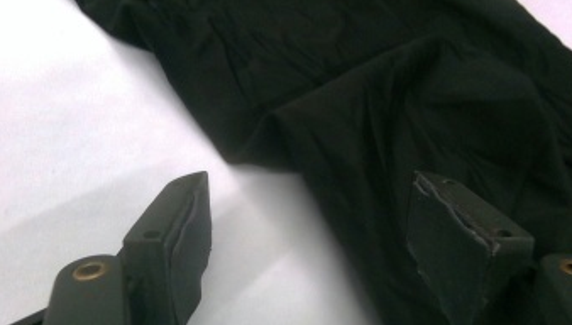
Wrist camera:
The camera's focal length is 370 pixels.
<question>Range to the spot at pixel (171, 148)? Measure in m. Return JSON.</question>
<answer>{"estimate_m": 0.136}</answer>
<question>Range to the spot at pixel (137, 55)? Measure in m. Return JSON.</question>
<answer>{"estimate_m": 0.152}</answer>
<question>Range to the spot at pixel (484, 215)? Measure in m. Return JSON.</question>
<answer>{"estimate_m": 0.073}</answer>
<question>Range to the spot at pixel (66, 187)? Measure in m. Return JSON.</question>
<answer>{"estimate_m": 0.115}</answer>
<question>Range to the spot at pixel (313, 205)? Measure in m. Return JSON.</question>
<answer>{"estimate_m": 0.145}</answer>
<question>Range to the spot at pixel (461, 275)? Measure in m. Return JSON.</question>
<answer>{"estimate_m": 0.072}</answer>
